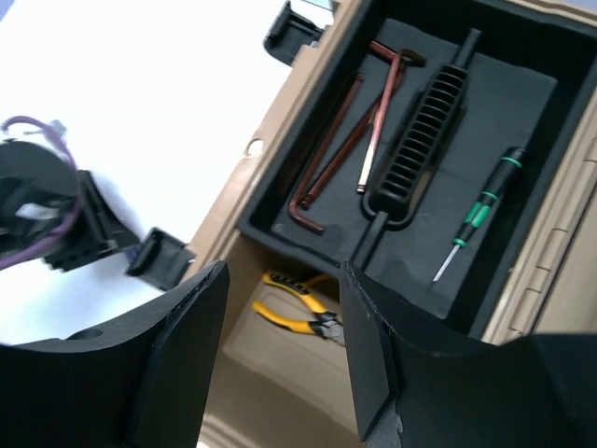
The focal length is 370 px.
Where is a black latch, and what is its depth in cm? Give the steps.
Position in the image: (162, 260)
Edges: (149, 282), (175, 238)
Size in the image = √((175 − 149)² + (282 − 238)²) = 51 px
Real size ≈ 4.7 cm
Depth = focal length × real size ÷ size in the image = 370 × 4.7 ÷ 51 = 34.1 cm
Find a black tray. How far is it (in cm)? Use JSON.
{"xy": [534, 67], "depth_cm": 33.5}
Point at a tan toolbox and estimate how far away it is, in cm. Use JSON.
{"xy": [281, 383], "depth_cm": 42.8}
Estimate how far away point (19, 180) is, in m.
0.265
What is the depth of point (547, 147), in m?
0.287
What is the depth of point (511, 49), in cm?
32.9
